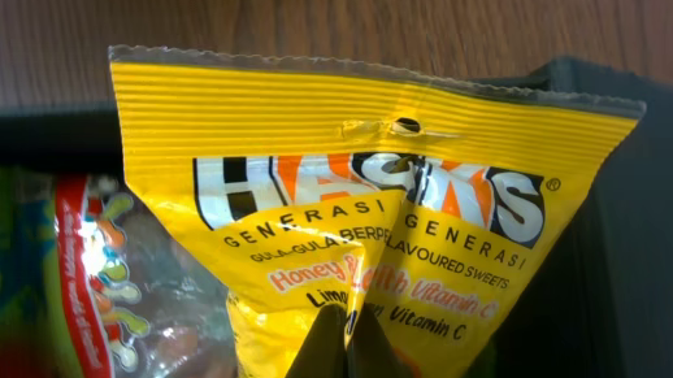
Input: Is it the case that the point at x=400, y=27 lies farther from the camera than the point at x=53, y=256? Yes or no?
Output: Yes.
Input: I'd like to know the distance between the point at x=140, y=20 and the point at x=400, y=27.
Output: Just about 11.4 cm.
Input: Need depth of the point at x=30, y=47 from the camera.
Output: Around 16.8 cm.
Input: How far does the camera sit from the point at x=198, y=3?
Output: 18.0 cm or so.
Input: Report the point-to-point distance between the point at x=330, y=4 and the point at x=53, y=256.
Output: The distance is about 15.3 cm.
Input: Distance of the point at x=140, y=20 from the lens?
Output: The depth is 17.6 cm.
